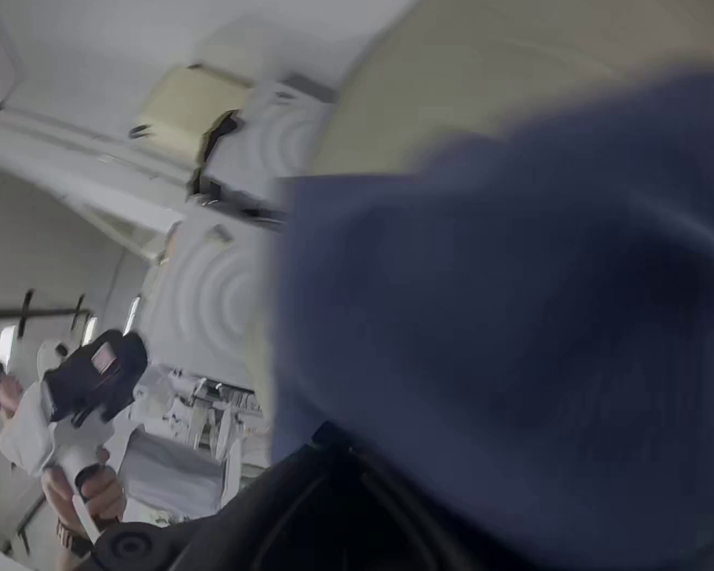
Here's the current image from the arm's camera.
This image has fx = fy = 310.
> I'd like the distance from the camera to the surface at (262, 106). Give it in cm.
107.6 cm
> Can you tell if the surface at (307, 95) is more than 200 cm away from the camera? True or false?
false
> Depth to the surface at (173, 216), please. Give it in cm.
181.7 cm
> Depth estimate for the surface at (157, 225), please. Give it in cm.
210.1 cm
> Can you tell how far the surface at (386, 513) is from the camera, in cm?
6.9 cm
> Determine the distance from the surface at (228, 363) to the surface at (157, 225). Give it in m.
1.768 m
